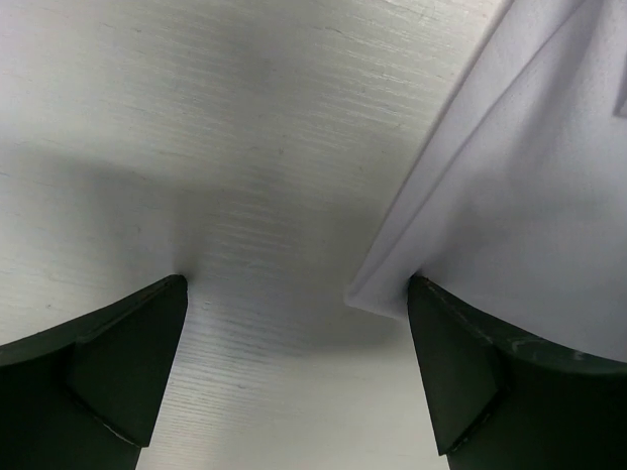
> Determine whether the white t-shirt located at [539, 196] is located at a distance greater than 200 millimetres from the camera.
Nope
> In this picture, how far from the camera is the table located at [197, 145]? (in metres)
Depth: 0.120 metres.
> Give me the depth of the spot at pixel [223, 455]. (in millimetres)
It's roughly 221 millimetres from the lens.
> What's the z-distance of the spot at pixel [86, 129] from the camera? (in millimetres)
116 millimetres, roughly.
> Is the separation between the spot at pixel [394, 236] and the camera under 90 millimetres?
Nope
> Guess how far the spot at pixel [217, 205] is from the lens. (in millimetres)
It's about 131 millimetres away.
